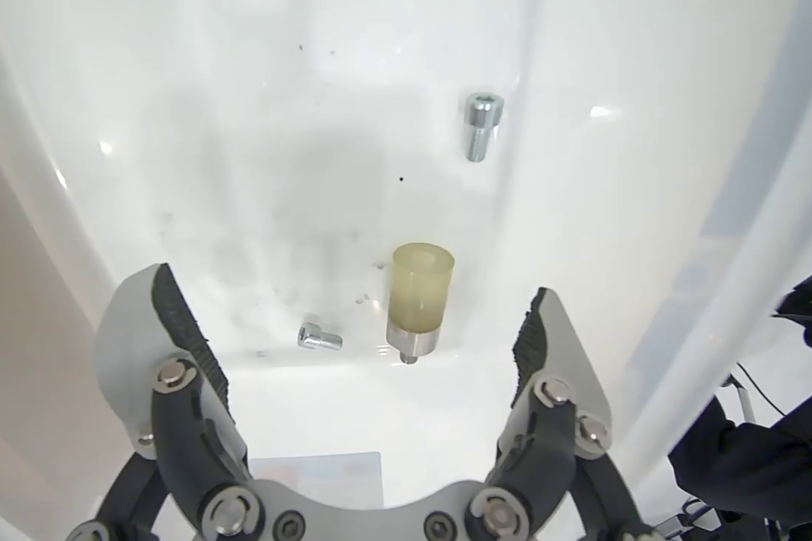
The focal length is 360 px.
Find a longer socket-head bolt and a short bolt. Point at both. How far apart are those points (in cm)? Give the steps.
Longer socket-head bolt: pixel (481, 121), depth ≈ 12.6 cm
Short bolt: pixel (317, 337), depth ≈ 18.2 cm
Offset across the image ≈ 10.8 cm
Depth offset = 18.2 - 12.6 = 5.6 cm
Distance = √(offset across the image² + depth offset²) = √(10.8² + 5.6²) = 12.2 cm
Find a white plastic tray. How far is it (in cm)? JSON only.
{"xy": [6, 103], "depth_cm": 11.9}
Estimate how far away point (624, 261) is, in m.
0.162
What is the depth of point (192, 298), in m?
0.170
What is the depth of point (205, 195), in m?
0.141
